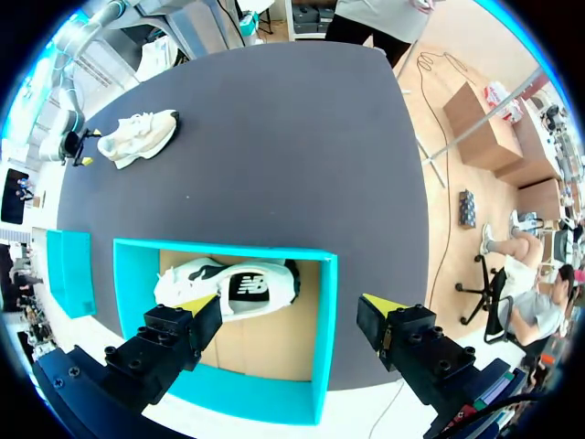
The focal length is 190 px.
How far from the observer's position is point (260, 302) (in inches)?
11.50

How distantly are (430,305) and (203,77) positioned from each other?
170.0cm

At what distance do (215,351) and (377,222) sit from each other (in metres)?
0.439

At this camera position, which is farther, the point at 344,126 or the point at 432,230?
the point at 432,230

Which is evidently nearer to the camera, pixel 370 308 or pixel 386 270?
pixel 370 308

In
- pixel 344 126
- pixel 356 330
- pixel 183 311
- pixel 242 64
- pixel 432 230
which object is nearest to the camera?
pixel 183 311

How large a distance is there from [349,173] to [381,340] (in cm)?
33.4

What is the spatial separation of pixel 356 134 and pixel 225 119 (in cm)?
30.6

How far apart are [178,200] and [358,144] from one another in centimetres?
41.2

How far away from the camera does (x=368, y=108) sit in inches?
14.75

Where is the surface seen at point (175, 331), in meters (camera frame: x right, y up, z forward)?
(-0.049, -0.045, 0.061)

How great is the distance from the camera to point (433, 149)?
43.26 inches

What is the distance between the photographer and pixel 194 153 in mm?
392

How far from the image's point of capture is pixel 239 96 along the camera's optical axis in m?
0.402

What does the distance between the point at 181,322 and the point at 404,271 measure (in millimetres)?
388

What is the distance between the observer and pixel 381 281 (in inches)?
13.22

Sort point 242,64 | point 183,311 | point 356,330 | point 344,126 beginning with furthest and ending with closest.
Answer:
point 242,64 > point 344,126 > point 356,330 > point 183,311

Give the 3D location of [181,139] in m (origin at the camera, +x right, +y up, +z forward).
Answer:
(-0.278, 0.215, 0.401)

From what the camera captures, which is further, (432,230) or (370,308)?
(432,230)

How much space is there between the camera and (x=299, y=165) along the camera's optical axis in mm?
370

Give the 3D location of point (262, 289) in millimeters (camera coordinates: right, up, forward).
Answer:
(-46, -106, 300)

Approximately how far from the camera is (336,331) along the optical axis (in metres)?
0.331

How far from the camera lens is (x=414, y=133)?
1.186ft
